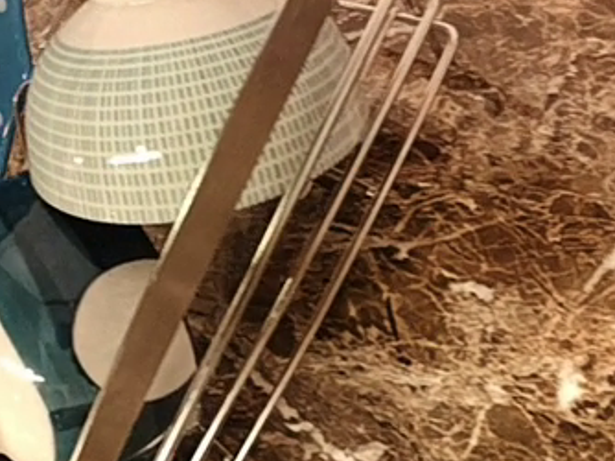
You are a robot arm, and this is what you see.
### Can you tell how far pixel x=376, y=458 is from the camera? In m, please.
About 0.215 meters.

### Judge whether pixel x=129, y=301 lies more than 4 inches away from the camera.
Yes.

